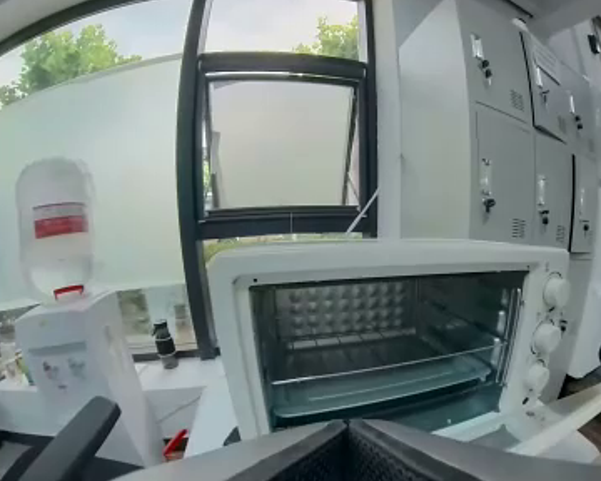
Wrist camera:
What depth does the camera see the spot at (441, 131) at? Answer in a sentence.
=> The estimated depth of the spot at (441, 131) from the camera is 0.76 metres.
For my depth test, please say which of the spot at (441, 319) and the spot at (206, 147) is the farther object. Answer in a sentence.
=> Between the spot at (441, 319) and the spot at (206, 147), the object deeper in the scene is the spot at (206, 147).
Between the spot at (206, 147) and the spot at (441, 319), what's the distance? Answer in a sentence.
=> The vector from the spot at (206, 147) to the spot at (441, 319) has a length of 1.31 metres.
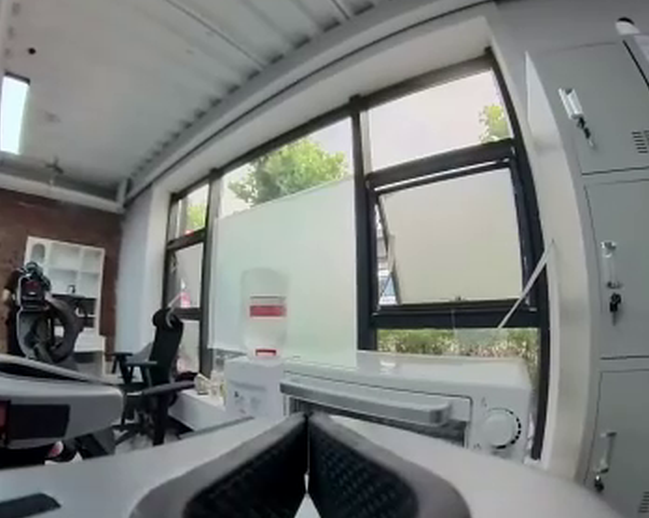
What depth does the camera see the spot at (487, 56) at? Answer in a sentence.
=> The estimated depth of the spot at (487, 56) from the camera is 1.37 metres.
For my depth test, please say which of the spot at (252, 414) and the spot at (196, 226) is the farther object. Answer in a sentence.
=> Between the spot at (252, 414) and the spot at (196, 226), the object deeper in the scene is the spot at (196, 226).
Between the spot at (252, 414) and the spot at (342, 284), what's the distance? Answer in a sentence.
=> The vector from the spot at (252, 414) to the spot at (342, 284) has a length of 0.92 metres.
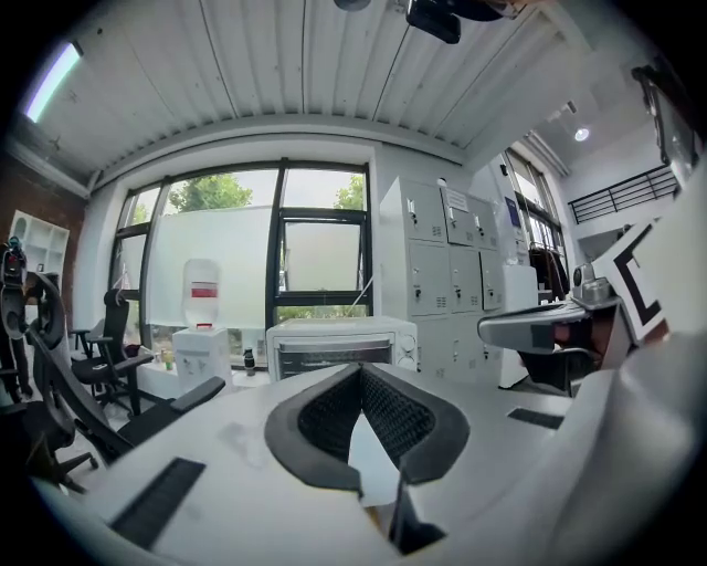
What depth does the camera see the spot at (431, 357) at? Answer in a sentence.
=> The estimated depth of the spot at (431, 357) from the camera is 0.88 metres.
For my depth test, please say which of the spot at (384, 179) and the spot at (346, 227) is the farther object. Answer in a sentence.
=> Between the spot at (384, 179) and the spot at (346, 227), the object deeper in the scene is the spot at (346, 227).
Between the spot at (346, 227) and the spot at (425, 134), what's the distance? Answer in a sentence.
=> The vector from the spot at (346, 227) to the spot at (425, 134) has a length of 1.48 metres.
